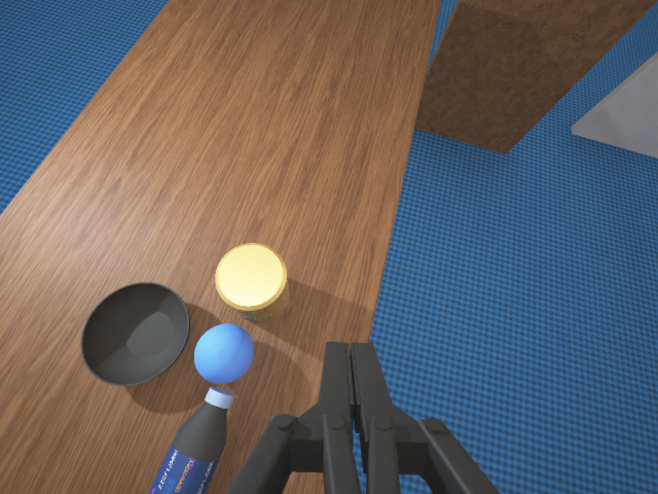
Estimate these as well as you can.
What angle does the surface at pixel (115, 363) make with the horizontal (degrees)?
41 deg
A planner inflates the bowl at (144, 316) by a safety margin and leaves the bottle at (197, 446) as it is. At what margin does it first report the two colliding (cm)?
5.0cm
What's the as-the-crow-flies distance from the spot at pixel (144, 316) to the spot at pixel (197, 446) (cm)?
17.7cm
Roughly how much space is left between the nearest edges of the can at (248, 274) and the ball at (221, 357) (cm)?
1.2cm
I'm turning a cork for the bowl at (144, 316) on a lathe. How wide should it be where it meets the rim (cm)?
11.4cm
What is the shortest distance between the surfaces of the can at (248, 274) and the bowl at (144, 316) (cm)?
5.0cm
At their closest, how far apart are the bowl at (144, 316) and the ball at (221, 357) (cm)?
1.4cm
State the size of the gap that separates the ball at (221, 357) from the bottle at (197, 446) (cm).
0.6cm
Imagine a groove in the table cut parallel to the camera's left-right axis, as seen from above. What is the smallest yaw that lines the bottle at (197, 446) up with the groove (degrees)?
70 deg
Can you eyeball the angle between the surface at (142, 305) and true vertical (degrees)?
56 deg
